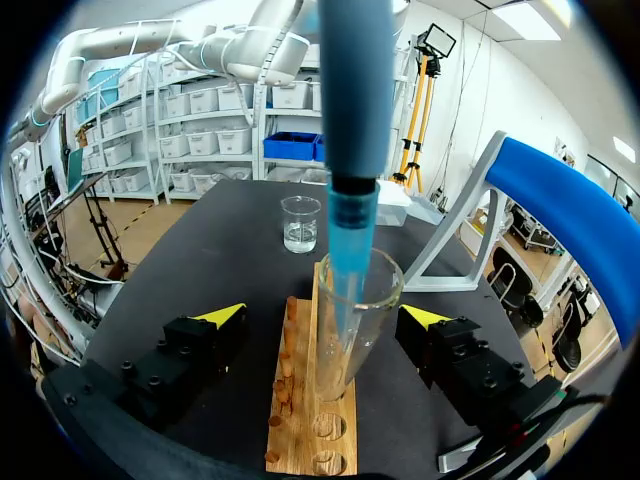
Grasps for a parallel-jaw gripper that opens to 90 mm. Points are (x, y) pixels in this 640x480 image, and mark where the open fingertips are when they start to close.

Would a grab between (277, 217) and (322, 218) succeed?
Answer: Yes

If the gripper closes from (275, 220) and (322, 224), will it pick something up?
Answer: Yes

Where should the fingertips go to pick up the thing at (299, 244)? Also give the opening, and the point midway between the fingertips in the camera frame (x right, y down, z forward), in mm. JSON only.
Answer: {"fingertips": [[275, 219], [325, 221]], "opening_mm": 86, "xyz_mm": [-41, -23, 359]}

